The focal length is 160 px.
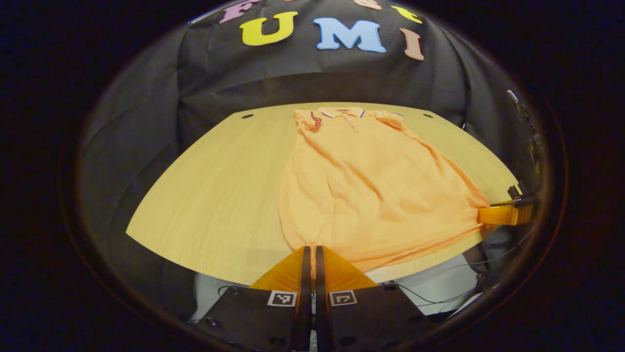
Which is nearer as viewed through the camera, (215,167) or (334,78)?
(215,167)

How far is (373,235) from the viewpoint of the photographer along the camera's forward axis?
16.3 centimetres

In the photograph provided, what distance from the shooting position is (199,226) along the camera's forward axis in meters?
0.183

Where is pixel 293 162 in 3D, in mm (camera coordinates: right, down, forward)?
(-37, -38, 293)

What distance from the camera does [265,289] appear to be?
0.073 metres

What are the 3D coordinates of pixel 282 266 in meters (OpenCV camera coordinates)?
(-0.024, 0.079, 0.107)

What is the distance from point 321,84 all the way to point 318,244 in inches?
31.05

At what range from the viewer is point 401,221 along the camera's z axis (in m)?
0.173

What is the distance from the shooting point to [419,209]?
0.182m

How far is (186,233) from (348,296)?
24.2 cm

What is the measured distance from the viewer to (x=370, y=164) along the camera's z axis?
0.273 meters

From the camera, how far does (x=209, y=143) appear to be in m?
0.419

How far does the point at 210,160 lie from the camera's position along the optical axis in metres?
0.333

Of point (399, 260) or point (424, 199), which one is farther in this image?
point (424, 199)

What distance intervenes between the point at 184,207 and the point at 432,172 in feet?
1.560

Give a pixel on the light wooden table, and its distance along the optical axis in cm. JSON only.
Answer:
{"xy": [215, 196], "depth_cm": 23.3}

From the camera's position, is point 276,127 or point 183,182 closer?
point 183,182

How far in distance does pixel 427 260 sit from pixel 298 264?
0.155 m
